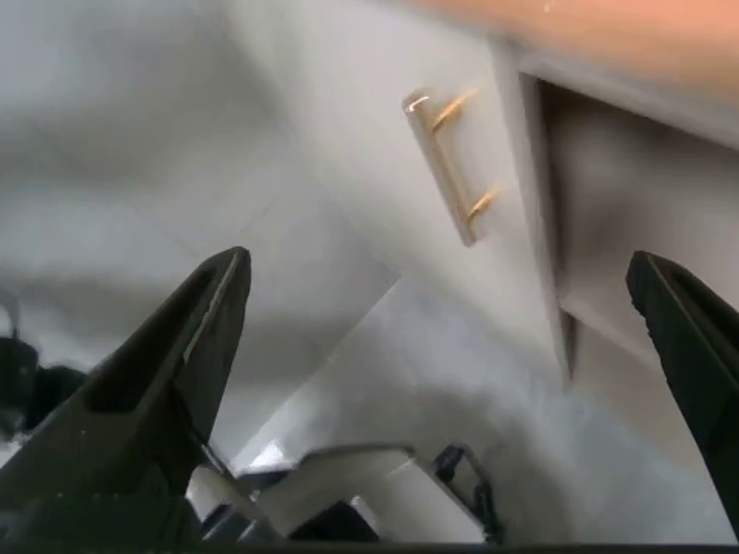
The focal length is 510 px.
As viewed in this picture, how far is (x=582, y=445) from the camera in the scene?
79.9cm

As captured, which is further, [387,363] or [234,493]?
[387,363]

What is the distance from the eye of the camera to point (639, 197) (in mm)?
521

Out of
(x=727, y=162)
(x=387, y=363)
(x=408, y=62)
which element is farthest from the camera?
(x=387, y=363)

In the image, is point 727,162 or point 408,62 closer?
point 408,62

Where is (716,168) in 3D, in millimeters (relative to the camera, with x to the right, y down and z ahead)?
(366, -115, 504)

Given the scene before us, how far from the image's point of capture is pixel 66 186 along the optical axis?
60.7 cm

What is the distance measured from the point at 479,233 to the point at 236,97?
38.4 centimetres

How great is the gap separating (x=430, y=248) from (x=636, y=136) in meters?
0.272

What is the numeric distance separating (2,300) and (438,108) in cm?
59.7

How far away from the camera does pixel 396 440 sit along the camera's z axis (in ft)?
3.106

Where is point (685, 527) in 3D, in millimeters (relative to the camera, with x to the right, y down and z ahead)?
(456, 362, 693)

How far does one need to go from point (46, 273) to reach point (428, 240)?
47.2 centimetres

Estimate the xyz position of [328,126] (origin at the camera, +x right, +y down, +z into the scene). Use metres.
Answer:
(-0.042, -0.157, 0.533)

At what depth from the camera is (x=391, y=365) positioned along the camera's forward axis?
1.017 metres

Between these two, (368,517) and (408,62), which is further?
(368,517)

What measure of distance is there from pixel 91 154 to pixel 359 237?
45.9cm

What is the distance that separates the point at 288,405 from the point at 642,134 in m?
0.835

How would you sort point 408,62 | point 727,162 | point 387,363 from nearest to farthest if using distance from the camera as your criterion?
point 408,62, point 727,162, point 387,363

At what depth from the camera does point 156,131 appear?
0.625m

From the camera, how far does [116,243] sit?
679 millimetres

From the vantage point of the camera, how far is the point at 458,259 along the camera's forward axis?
584 millimetres

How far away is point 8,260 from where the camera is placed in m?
0.617
